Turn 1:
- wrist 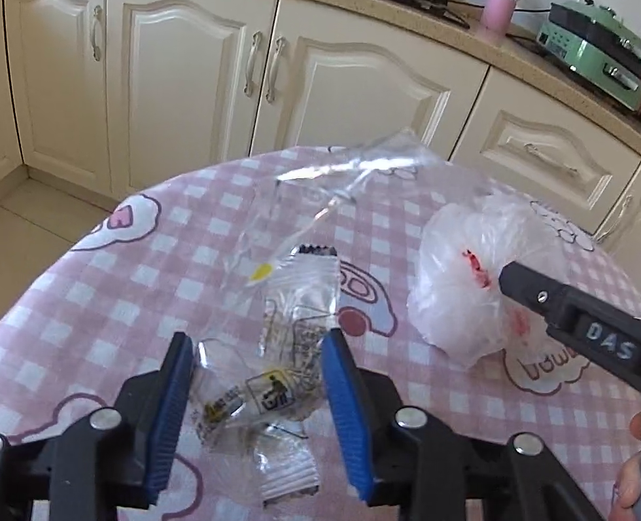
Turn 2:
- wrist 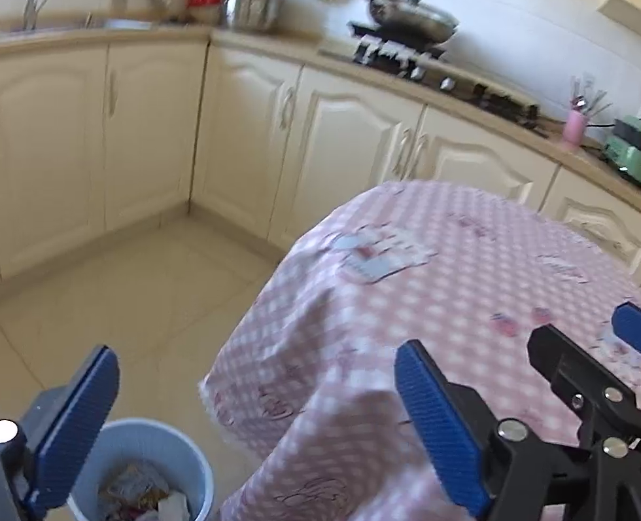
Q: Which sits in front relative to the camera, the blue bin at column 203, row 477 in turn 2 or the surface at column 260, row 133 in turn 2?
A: The blue bin at column 203, row 477 in turn 2
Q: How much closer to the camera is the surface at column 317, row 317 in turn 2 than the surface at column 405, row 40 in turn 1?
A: 26.6 centimetres
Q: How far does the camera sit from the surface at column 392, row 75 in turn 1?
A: 69.5 centimetres
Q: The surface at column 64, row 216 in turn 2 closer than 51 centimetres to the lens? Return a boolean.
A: False
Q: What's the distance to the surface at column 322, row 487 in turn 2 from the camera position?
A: 37.2 centimetres
